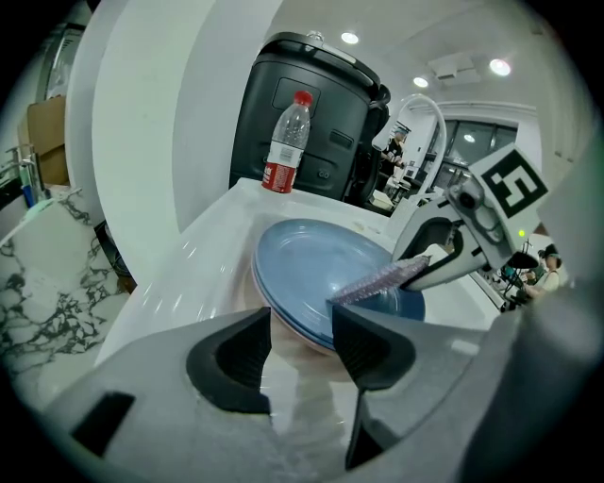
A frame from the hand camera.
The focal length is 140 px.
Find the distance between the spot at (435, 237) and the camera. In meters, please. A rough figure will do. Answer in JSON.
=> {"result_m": 0.14}
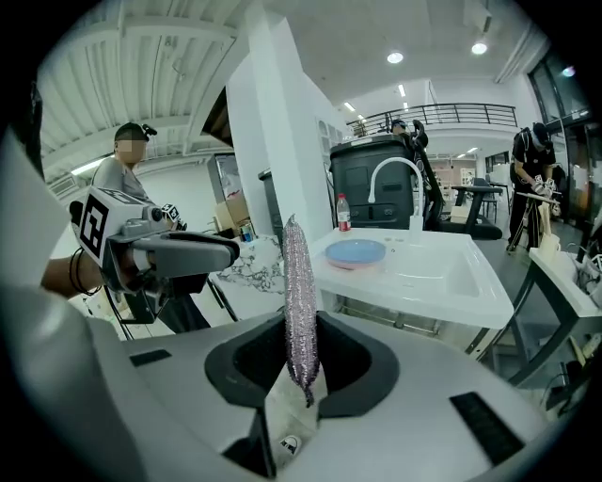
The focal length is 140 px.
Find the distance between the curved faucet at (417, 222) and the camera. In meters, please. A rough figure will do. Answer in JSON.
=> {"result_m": 0.49}
